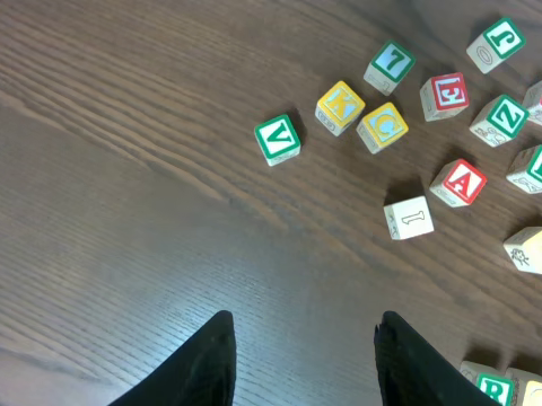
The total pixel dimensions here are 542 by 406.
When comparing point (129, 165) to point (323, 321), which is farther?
point (129, 165)

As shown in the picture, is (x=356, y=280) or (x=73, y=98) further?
(x=73, y=98)

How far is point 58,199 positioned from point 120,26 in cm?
16.7

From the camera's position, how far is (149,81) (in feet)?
1.13

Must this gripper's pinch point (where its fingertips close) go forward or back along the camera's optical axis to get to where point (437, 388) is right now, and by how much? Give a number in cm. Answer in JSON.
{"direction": "back", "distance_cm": 3.6}

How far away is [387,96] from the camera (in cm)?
33.0

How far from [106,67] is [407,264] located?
326 mm

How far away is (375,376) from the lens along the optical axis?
1.022 ft

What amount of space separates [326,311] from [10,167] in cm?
30.7

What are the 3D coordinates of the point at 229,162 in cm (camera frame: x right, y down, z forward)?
(-3.6, -3.6, 33.4)

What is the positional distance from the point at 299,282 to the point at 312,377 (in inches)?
3.23

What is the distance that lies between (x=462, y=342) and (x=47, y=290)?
0.36m

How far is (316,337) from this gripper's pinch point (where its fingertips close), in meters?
0.24

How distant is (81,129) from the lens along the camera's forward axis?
343mm

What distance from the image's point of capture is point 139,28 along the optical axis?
0.35 metres

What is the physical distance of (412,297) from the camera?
0.32 meters

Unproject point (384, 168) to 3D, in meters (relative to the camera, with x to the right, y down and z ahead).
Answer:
(0.104, -0.031, 0.326)

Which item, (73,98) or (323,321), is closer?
(323,321)

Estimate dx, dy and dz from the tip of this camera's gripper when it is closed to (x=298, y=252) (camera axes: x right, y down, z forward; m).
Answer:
(0.018, 0.010, 0.229)

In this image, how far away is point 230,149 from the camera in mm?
335

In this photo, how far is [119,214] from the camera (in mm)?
335

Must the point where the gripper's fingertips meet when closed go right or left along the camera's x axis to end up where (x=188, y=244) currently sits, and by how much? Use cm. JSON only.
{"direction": "left", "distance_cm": 7.9}

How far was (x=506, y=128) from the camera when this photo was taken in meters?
0.29

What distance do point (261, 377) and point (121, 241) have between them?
0.17 metres

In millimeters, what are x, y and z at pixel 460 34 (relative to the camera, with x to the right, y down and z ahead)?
(181, -161, 333)
